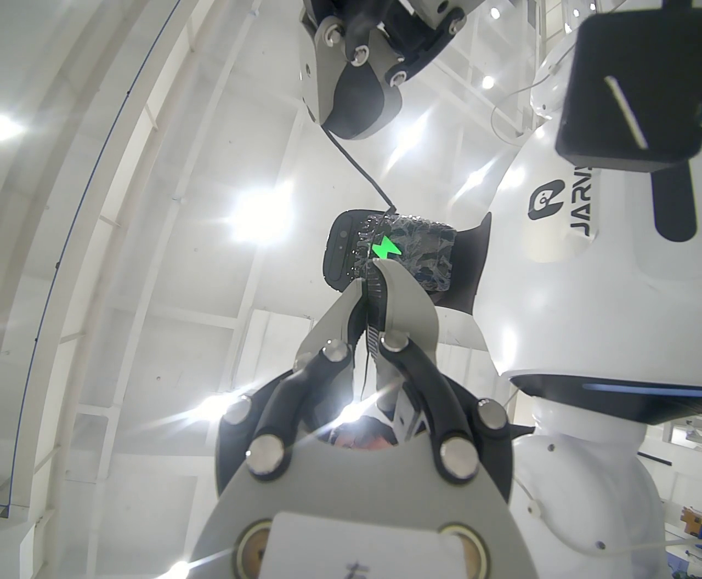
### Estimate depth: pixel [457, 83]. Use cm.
474.2 centimetres

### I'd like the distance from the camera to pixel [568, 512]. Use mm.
205 millimetres

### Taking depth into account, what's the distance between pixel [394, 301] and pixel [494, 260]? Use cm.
21.9 centimetres

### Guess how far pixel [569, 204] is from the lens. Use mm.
200 millimetres

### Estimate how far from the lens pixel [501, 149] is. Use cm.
512.5 centimetres

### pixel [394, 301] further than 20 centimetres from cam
No

